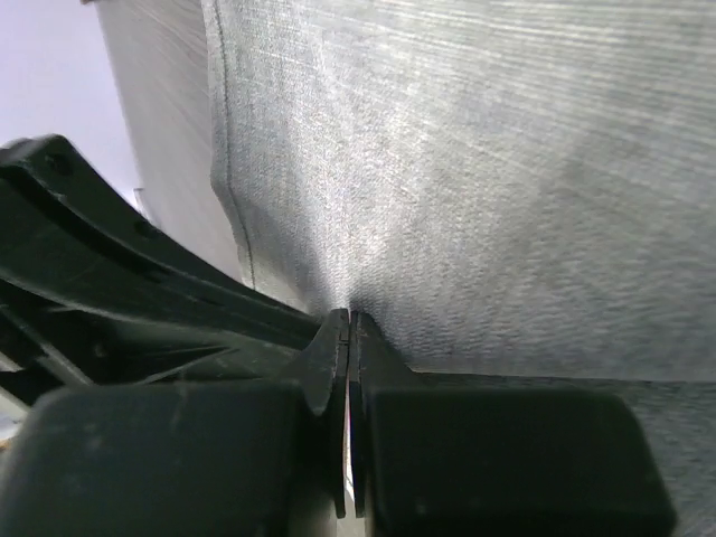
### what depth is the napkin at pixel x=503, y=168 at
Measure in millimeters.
84 mm

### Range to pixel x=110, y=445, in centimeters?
3.2 cm

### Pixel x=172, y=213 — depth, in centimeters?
45.5 cm

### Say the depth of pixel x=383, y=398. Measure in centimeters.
3.6 cm

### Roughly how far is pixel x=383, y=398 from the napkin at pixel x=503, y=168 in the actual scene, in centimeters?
6.2 cm

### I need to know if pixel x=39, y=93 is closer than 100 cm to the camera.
Yes

